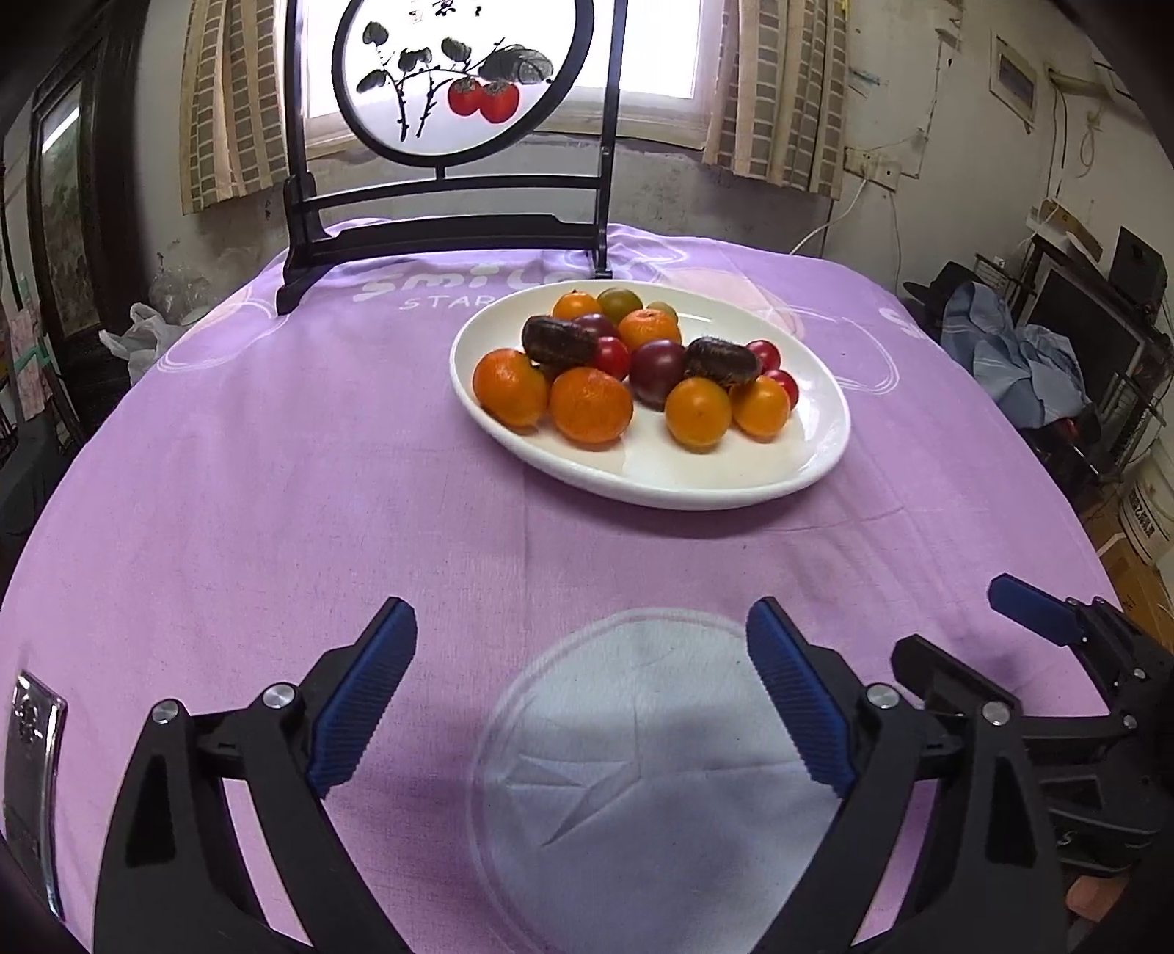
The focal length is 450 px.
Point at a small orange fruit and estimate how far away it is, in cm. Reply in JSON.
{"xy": [511, 389], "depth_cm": 22.1}
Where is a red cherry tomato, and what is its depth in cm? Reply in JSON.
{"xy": [613, 359], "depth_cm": 25.2}
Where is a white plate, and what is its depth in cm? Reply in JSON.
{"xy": [646, 468], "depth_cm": 23.6}
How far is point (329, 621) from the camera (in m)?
0.17
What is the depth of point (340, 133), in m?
0.72
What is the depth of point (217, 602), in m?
0.16
